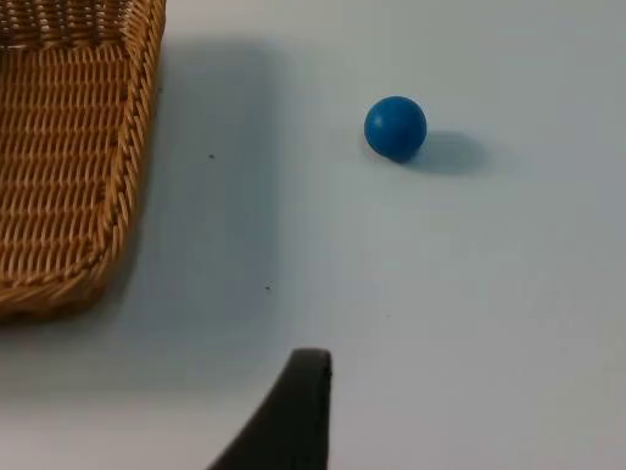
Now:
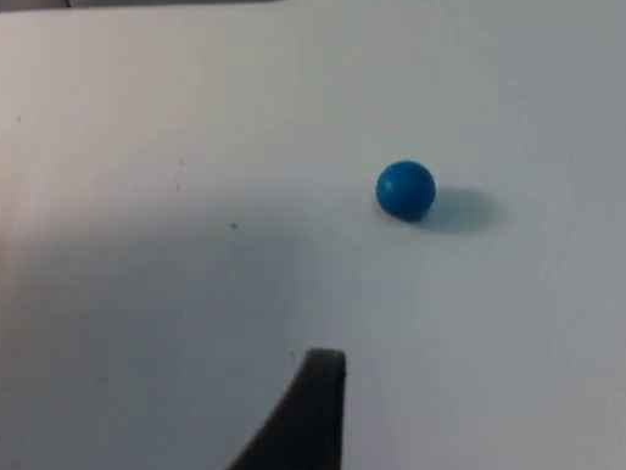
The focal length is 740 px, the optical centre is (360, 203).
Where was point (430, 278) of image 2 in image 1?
[418, 219]
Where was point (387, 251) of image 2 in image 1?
[374, 190]
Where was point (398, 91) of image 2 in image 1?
[394, 30]
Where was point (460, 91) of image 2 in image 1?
[459, 34]
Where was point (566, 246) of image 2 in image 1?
[562, 193]
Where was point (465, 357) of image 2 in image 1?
[451, 300]
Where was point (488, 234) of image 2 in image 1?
[481, 178]
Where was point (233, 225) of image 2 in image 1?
[212, 157]
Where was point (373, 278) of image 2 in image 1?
[358, 216]
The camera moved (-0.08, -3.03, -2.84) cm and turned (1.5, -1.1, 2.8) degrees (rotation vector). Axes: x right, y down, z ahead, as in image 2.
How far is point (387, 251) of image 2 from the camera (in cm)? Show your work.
Match in image 1: (374, 190)
Lens distortion: small
With the camera's turn undone = (374, 190) rotated by (-1.5, 1.1, -2.8) degrees = (388, 208)
Parallax in y = 208 − 251 = -43 px
Pixels from centre = 208 − 203 = 5 px
Depth = (focal length × move down − pixels from centre × move ahead) ÷ parallax = (740 × (-3.03) − 5 × (-2.84)) ÷ (-43) = (-2242.2 − (-14.2)) ÷ (-43) = -2228 ÷ (-43) = 51.8 cm
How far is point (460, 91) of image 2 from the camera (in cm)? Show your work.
Match in image 1: (459, 34)
Lens distortion: small
With the camera's turn undone = (459, 34) rotated by (-1.5, 1.1, -2.8) degrees = (465, 49)
Parallax in y = 49 − 91 = -42 px
Pixels from centre = 49 − 203 = -154 px
Depth = (focal length × move down − pixels from centre × move ahead) ÷ parallax = (740 × (-3.03) − (-154) × (-2.84)) ÷ (-42) = (-2242.2 − 437.36) ÷ (-42) = -2679.56 ÷ (-42) = 63.8 cm
